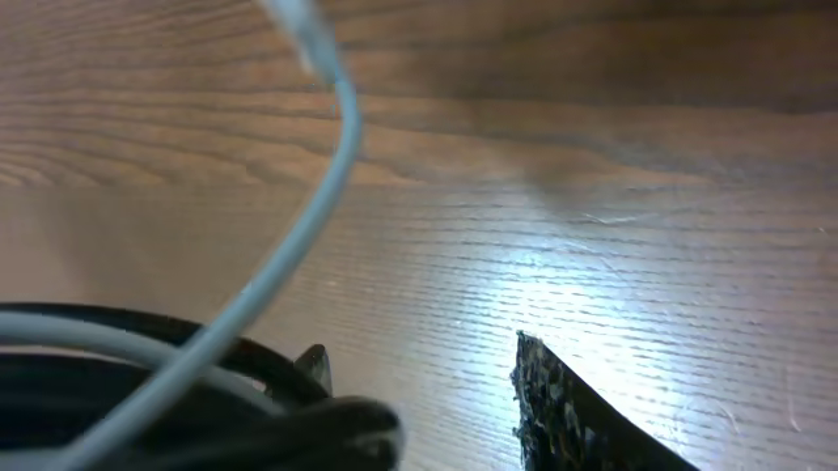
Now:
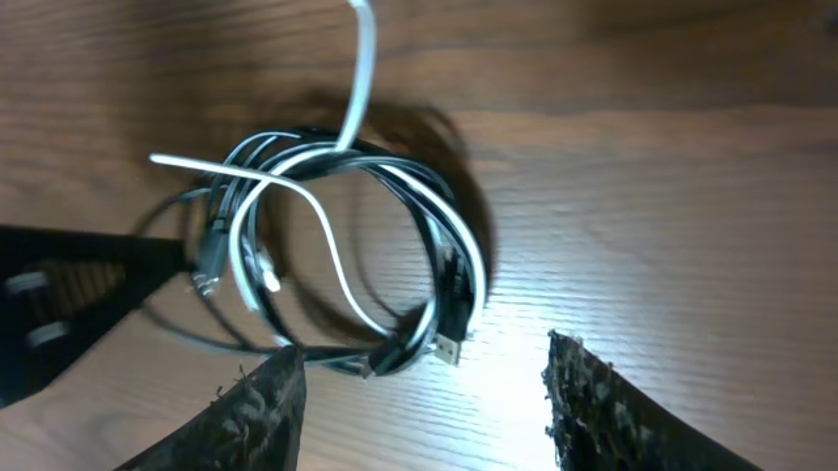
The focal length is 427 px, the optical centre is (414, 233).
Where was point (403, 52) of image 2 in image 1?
[561, 27]
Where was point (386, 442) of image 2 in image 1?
out of view
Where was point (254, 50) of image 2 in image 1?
[358, 27]
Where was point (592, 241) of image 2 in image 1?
[829, 288]
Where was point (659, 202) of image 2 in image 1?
out of view
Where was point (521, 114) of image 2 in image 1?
[735, 111]
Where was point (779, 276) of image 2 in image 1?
out of view
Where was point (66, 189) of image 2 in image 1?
[142, 183]
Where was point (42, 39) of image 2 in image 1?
[120, 22]
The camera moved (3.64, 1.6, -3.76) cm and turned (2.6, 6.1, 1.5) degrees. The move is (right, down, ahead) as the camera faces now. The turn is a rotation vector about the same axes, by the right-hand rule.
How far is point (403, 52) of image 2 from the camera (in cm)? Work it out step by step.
Same point in image 1: (561, 27)
Lens distortion: small
Without the rotation = (561, 27) rotated by (-2.6, -6.1, -1.5) degrees = (505, 53)
Parallax in x = 505 - 403 = 102 px
Pixels from centre = 505 - 414 = 91 px
Depth = (focal length * move right - pixels from centre * move ahead) / parallax = (427 * 3.64 - 91 * (-3.76)) / 102 = (1554.28 - (-342.16)) / 102 = 1896.44 / 102 = 18.6 cm
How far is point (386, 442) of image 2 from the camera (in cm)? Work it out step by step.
Same point in image 1: out of view, so can't triangulate
Estimated depth ≈ 24.4 cm
